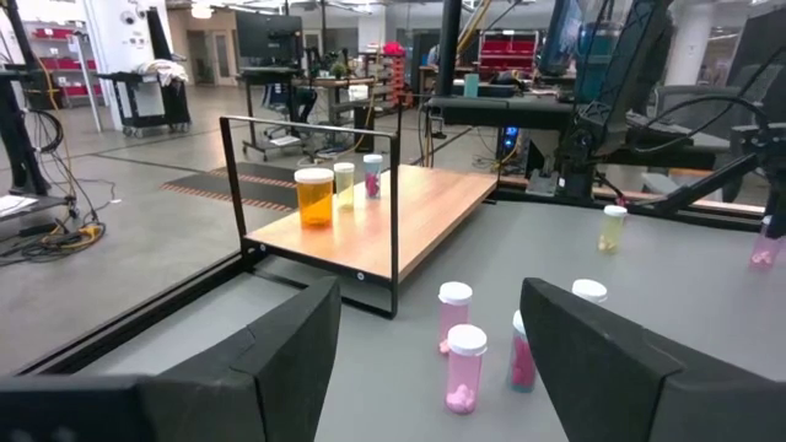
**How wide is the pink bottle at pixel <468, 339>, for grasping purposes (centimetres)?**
2.2 centimetres

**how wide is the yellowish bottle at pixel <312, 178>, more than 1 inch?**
yes

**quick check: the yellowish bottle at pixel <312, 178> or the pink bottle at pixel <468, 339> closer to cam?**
the pink bottle

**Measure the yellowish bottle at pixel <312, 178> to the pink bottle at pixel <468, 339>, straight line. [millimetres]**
284 millimetres

